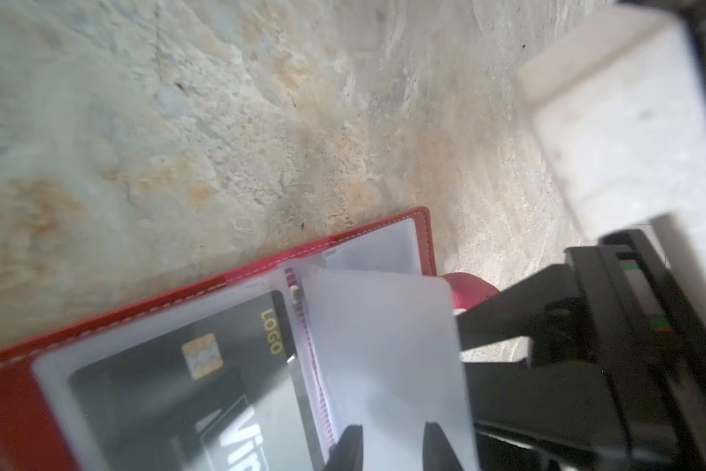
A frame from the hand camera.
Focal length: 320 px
EE-frame vertical error the black vip card located at column 189, row 388: up by 9 mm
required lateral move for the black vip card located at column 189, row 388: left
the black vip card located at column 189, row 388 distance along gripper axis: 11 mm
